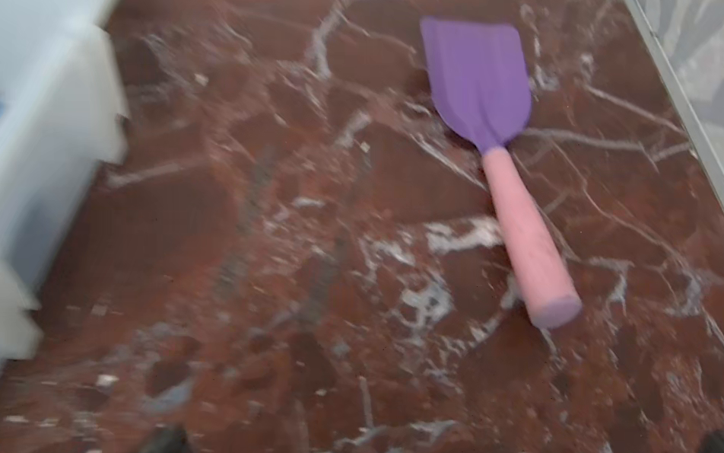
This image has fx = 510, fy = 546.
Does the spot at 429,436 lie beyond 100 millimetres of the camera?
yes
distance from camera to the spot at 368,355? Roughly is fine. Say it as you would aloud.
two hundred forty-nine millimetres
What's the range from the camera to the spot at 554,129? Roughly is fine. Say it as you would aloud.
three hundred thirty-five millimetres
